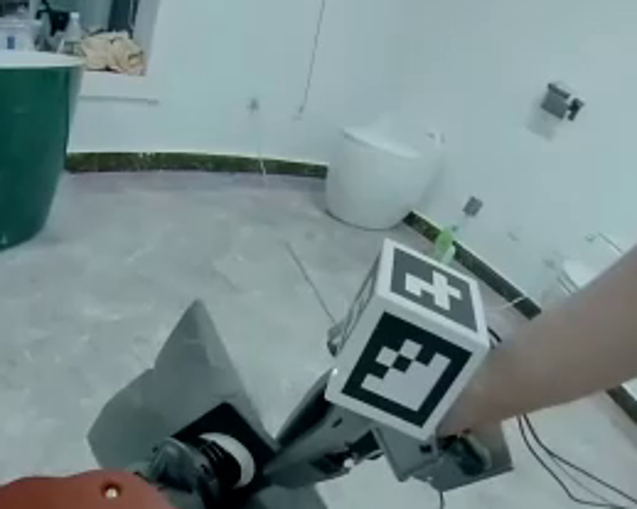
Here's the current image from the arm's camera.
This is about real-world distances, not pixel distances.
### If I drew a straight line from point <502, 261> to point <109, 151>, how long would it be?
6.9 feet.

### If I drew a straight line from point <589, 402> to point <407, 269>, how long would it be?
6.2 feet.

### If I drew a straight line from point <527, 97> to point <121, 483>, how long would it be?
7.9 feet.

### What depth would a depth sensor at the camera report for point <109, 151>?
5.3 feet.

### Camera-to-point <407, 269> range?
0.7 feet.

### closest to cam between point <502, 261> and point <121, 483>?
Point <121, 483>.

